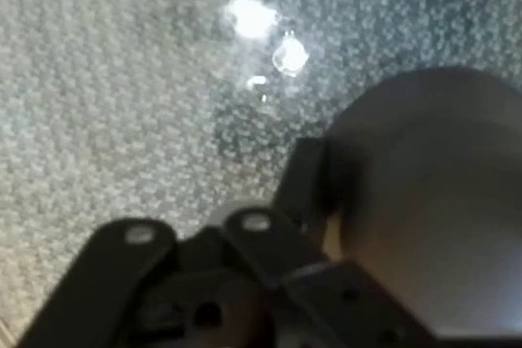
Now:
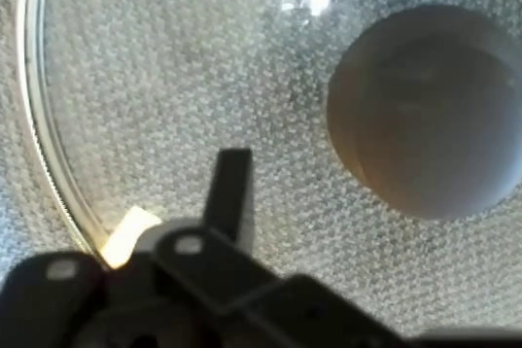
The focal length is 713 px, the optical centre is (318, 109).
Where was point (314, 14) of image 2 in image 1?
[286, 78]
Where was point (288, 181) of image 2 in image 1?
hidden
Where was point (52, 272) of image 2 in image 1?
on the gripper
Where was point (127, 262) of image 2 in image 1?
on the gripper
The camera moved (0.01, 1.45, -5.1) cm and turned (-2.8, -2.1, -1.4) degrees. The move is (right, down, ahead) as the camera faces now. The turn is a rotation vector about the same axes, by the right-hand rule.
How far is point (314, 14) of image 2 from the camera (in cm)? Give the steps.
In image 1: (286, 78)
Lens distortion: small
Without the rotation = (286, 78) rotated by (2.8, 2.1, 1.4) degrees = (313, 43)
Disparity in y = 43 - 14 = 29 px
Pixels from centre = 43 - 109 = -66 px
Depth = (focal length * move down - pixels from centre * move ahead) / disparity = (713 * 1.45 - (-66) * (-5.1)) / 29 = (1033.85 - 336.6) / 29 = 697.25 / 29 = 24.0 cm
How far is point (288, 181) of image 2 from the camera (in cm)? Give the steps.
In image 1: hidden, so can't triangulate
Estimated depth ≈ 26.3 cm
